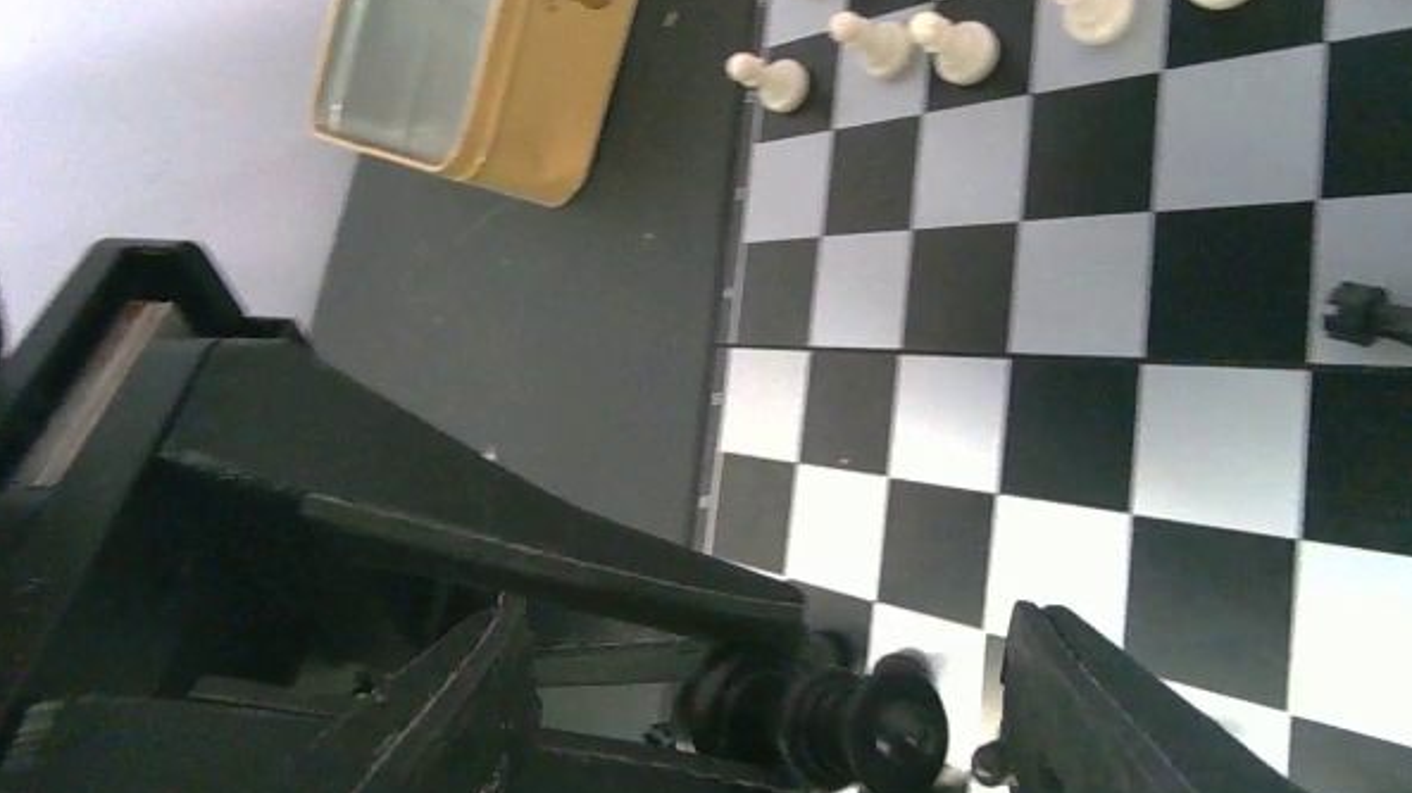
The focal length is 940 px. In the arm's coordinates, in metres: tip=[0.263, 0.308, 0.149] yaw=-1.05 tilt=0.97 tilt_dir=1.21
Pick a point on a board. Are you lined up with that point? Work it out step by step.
Board: pixel (1029, 365)
Where the gripper would land if lowered straight down: (1200, 608)
Error right in the image ≈ -0.032 m
Error up in the image ≈ 0.053 m
Image right, in the arm's axes = (cos(yaw), sin(yaw)) = (cos(-1.05), sin(-1.05)) = (0.498, -0.867)
Image up, in the arm's axes = (-sin(yaw), cos(yaw)) = (0.867, 0.498)
Move = error right · image right + error up · image up = -0.032 · (0.498, -0.867) + 0.053 · (0.867, 0.498) = (0.030, 0.054) m
New position = tip + move = (0.263, 0.308) + (0.030, 0.054) = (0.293, 0.362) m
Distance to move = √(0.030² + 0.054²) = 0.062 m
Lined up (within 0.02 m)? 0.062 ≥ 0.02, so no
